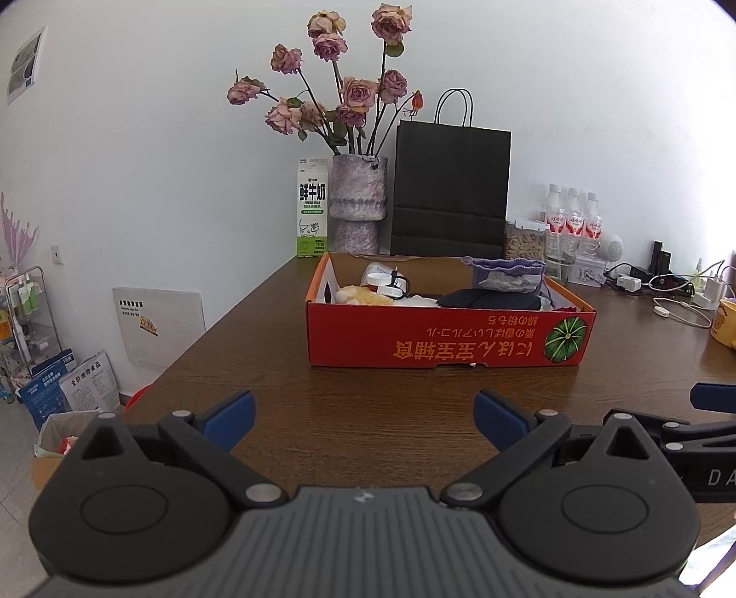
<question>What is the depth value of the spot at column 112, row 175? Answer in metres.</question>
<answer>0.882 m</answer>
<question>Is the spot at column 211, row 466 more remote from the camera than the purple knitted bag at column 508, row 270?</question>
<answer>no</answer>
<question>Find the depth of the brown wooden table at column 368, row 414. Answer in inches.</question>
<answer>11.4 in</answer>
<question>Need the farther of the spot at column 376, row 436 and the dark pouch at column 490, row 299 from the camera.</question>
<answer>the dark pouch at column 490, row 299</answer>
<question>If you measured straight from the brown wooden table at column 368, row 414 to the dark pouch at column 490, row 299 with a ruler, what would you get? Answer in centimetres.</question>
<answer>21.1 cm</answer>
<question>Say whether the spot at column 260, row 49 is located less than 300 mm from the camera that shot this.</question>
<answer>no</answer>
